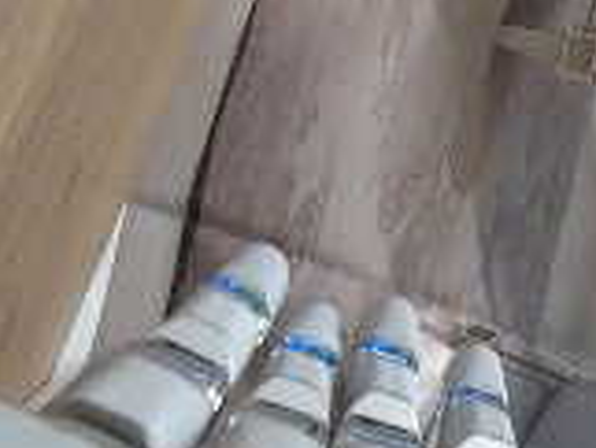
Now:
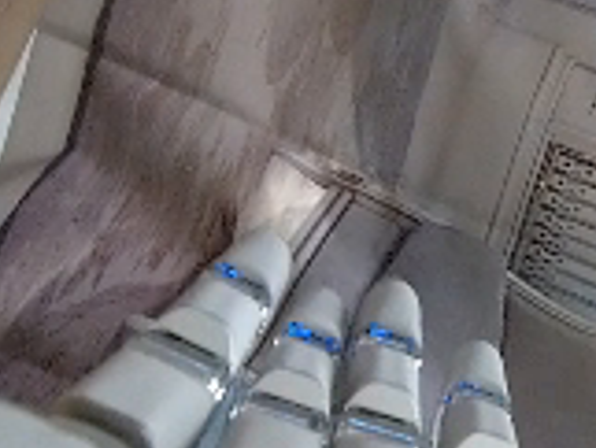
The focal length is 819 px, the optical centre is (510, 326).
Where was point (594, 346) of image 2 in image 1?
out of view
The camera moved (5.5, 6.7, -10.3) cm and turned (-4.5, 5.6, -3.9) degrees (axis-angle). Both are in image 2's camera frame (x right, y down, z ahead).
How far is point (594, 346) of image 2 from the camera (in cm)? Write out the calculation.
Same point in image 1: out of view, so can't triangulate
Depth by eye ≈ 64.6 cm
